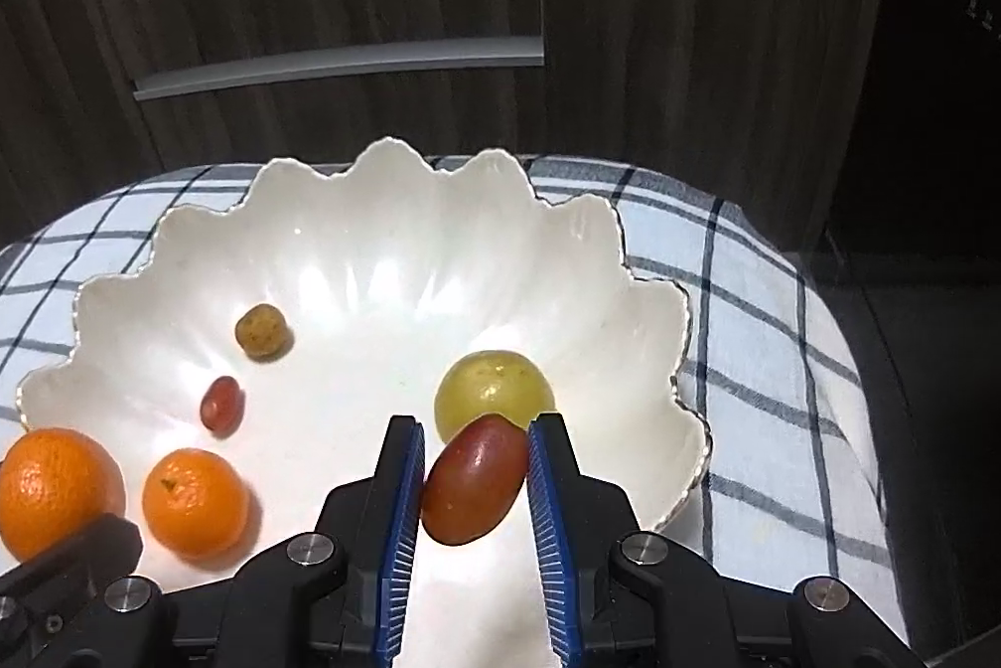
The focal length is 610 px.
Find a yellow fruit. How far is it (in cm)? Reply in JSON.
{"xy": [501, 383], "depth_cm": 22.4}
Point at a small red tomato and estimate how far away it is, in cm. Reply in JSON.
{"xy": [225, 401], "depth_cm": 26.7}
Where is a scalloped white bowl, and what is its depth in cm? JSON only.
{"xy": [396, 266], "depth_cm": 31.8}
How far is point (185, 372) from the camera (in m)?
0.287
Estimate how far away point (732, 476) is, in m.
0.229
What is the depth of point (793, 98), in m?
0.692
